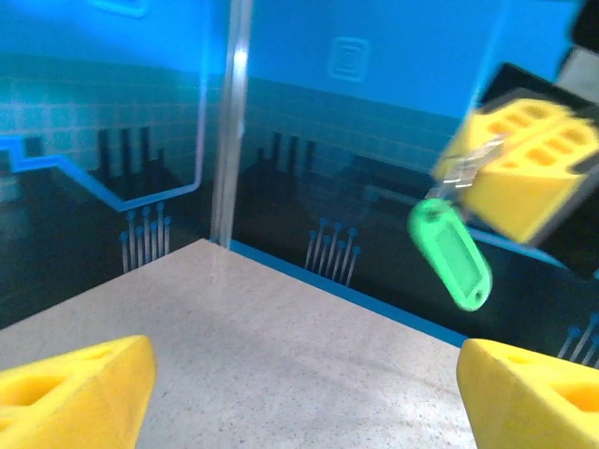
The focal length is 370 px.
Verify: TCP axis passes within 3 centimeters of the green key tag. No.
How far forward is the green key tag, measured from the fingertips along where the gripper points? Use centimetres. 5.1
